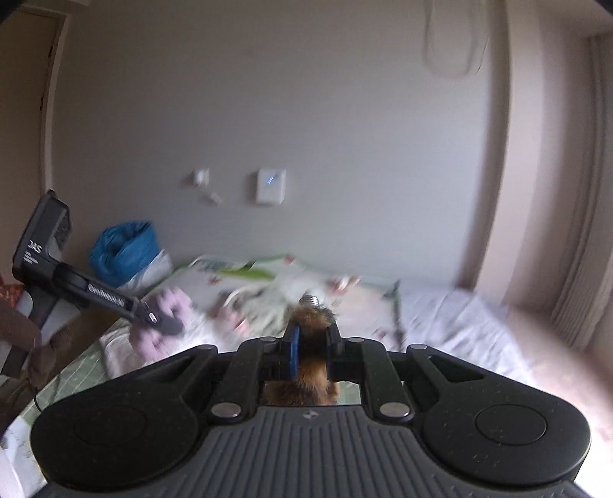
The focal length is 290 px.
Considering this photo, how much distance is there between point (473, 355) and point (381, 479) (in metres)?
1.020

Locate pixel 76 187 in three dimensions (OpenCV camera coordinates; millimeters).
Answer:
(-1644, -513, 1462)

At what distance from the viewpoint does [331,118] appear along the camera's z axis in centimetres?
122.1

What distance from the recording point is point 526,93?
948 millimetres

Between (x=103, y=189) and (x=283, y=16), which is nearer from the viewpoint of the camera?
(x=283, y=16)

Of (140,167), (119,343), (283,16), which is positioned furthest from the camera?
(140,167)

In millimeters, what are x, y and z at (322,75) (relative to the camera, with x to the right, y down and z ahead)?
(57, -874, 1145)

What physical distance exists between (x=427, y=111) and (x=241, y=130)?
35.98 inches

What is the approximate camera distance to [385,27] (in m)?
1.008

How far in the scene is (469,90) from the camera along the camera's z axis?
1.066m

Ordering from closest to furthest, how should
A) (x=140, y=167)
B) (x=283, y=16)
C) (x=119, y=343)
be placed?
(x=119, y=343), (x=283, y=16), (x=140, y=167)

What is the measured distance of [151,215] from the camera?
1482mm

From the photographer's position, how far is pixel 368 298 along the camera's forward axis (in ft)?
3.878

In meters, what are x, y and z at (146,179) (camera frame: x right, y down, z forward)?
(-0.942, -0.466, 1.407)

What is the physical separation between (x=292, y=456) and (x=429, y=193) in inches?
56.23

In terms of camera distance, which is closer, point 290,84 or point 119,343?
point 119,343

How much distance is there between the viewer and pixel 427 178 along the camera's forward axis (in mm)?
1268

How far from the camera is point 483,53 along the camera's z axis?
96.5 cm

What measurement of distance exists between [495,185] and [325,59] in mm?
1061

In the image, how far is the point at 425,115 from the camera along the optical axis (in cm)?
115.4

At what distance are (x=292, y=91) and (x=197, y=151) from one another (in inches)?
22.71

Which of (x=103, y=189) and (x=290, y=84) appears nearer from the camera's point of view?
(x=290, y=84)

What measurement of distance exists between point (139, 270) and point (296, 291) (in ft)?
2.691
